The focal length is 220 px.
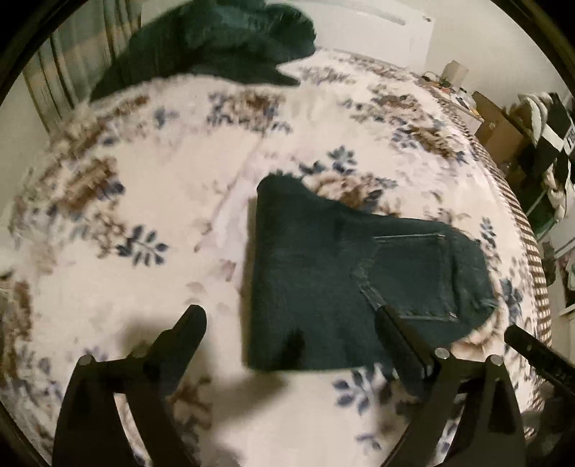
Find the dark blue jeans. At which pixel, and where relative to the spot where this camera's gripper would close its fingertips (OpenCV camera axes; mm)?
(323, 283), offset (43, 13, 118)

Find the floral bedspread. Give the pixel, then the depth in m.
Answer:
(143,200), 0.317 m

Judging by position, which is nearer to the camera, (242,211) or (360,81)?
(242,211)

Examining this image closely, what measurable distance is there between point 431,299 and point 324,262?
6.17 inches

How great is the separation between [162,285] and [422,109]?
0.946 m

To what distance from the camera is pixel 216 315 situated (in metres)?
0.254

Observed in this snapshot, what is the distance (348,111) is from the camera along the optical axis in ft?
1.610

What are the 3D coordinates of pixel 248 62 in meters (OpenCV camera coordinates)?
(-0.126, -0.604, 0.542)

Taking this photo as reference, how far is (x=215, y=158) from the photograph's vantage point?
1.205 ft

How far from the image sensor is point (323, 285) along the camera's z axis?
247 mm

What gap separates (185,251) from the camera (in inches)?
11.28

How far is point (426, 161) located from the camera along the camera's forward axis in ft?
1.395

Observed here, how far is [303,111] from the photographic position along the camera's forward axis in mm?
467

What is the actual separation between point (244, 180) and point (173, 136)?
0.225 m

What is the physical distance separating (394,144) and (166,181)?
0.499 m

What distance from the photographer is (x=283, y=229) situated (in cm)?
27.9

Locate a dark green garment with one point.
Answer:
[215,47]

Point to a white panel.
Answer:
(388, 32)

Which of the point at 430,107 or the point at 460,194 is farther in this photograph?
the point at 430,107

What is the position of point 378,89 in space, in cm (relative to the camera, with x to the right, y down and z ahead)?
(34.4, -57.3, 61.8)

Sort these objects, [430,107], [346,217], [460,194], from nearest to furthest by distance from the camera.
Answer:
[346,217], [460,194], [430,107]
